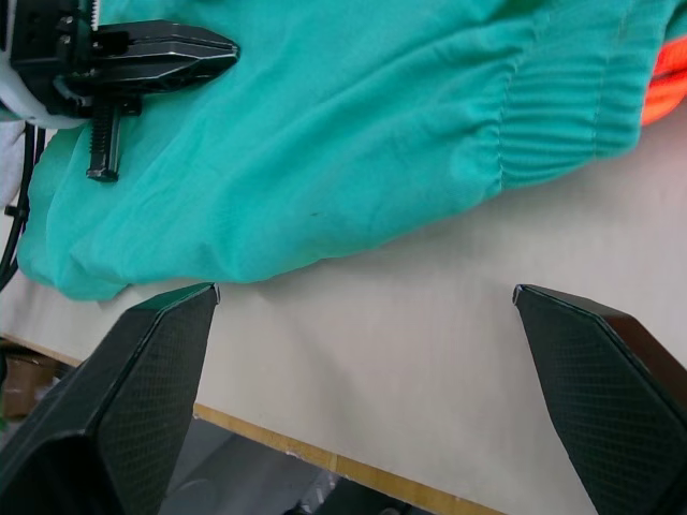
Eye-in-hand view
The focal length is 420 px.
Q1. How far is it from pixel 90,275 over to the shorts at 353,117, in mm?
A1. 168 mm

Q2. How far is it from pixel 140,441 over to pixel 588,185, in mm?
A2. 106 mm

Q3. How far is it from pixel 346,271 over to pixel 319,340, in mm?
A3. 26 mm

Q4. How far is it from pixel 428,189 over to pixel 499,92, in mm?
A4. 27 mm

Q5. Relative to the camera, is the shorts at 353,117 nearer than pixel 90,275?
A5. Yes

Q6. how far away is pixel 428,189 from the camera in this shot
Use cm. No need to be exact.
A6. 11 cm

